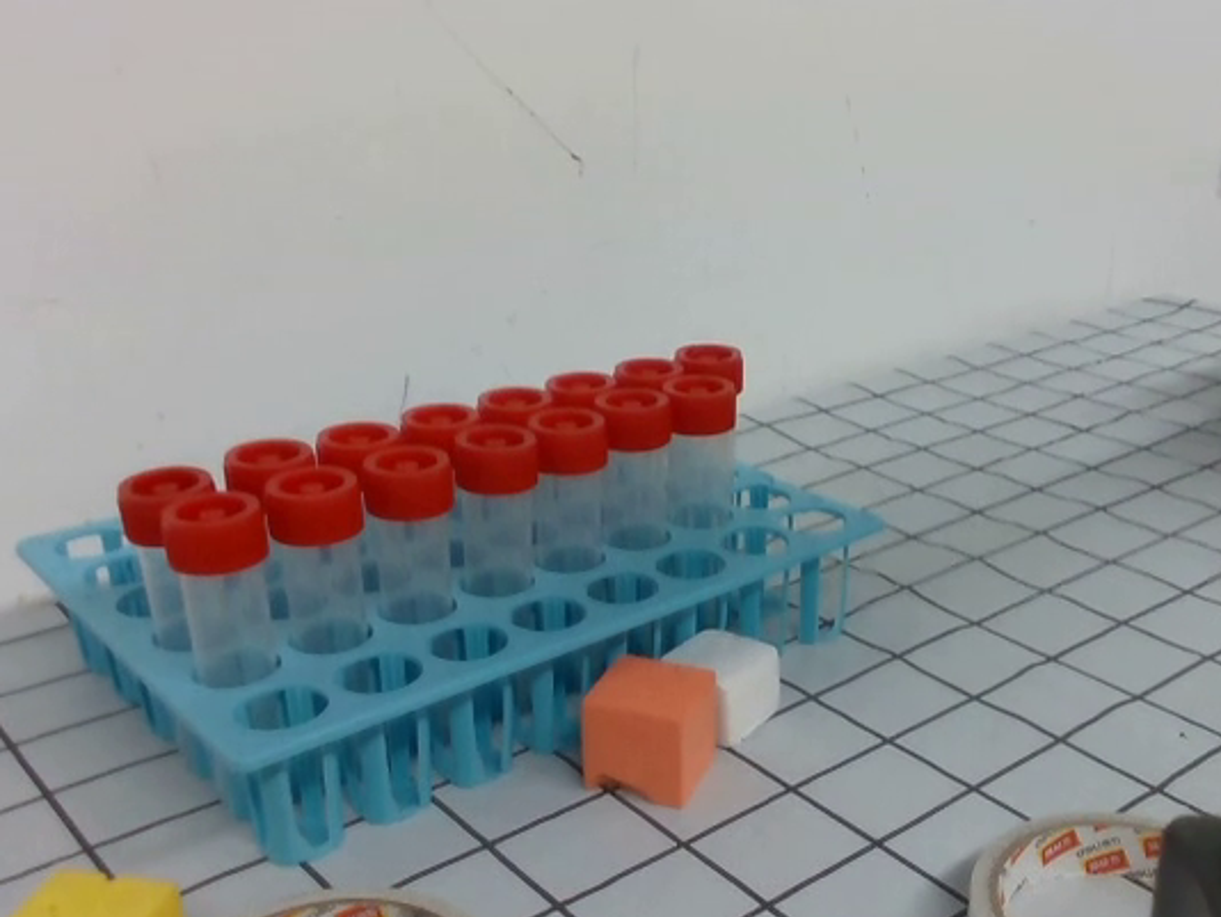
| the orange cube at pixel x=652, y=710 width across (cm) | 5 |
